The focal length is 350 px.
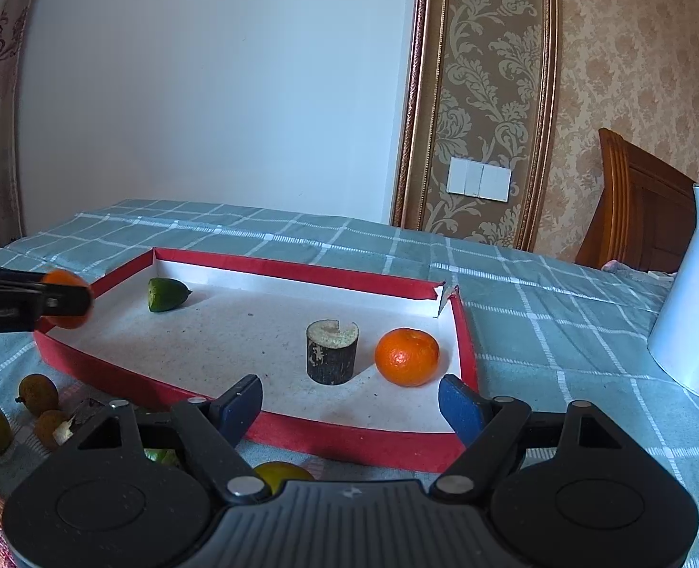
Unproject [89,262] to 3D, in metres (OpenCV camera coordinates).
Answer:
(-0.344, -0.031, 0.381)

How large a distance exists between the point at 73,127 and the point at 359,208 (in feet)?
2.98

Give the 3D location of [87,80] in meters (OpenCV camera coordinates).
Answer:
(-0.763, -0.603, 0.700)

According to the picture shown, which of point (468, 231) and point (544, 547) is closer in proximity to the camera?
point (544, 547)

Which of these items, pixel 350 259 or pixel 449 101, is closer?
pixel 350 259

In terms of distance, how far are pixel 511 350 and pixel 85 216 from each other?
2.536 ft

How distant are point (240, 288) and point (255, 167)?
61.6 cm

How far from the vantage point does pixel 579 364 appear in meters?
0.28

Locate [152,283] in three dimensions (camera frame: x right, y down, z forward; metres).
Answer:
(-0.177, -0.002, 0.285)

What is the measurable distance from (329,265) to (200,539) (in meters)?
0.41

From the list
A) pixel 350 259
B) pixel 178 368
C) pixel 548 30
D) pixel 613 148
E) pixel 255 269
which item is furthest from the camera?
pixel 613 148

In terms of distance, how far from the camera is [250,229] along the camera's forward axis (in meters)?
0.55

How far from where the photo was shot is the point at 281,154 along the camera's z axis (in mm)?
855

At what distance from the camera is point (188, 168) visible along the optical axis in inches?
33.43

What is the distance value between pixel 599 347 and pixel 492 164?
0.63 metres

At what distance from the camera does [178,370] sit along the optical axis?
22.8 cm

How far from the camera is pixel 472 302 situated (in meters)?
0.39

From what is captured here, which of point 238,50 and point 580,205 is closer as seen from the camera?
point 238,50

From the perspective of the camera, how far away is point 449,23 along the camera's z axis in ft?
2.18

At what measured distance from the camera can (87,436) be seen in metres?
0.06

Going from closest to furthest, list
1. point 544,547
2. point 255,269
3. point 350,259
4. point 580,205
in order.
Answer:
1. point 544,547
2. point 255,269
3. point 350,259
4. point 580,205

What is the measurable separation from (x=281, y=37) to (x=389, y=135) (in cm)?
38.4

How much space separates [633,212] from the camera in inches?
32.00
